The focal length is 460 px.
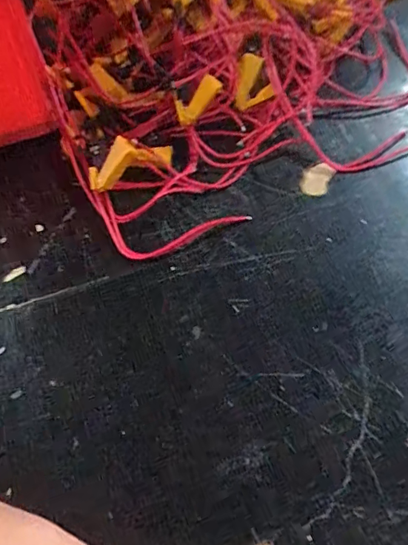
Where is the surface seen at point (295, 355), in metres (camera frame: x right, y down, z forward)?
(0.059, 0.053, 0.299)

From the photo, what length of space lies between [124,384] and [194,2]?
0.994 feet

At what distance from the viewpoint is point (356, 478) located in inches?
10.41

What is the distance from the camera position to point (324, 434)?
27.5 cm

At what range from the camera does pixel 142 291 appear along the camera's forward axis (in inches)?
12.59

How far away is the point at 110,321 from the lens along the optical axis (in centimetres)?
31.0

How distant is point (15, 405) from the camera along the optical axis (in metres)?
0.288

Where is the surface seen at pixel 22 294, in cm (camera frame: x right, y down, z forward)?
(-12.5, 1.5, 32.0)

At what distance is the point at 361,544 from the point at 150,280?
0.647ft

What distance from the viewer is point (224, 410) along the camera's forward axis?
285 millimetres

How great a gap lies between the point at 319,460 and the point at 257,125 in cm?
24.6

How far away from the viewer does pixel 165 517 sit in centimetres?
25.8

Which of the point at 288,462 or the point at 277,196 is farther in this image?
the point at 277,196

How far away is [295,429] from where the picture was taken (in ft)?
0.908

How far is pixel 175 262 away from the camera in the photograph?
0.327 meters

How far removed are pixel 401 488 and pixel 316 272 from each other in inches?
5.49

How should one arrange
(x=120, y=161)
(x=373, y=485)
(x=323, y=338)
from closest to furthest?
(x=373, y=485) → (x=323, y=338) → (x=120, y=161)

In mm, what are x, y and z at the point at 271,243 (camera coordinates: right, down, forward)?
(49, -21, 334)

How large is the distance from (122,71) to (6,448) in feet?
0.926

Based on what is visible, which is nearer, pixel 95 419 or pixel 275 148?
pixel 95 419

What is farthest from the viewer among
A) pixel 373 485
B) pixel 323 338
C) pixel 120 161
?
pixel 120 161

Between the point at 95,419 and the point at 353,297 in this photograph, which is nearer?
the point at 95,419

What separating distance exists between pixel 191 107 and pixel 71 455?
0.831ft
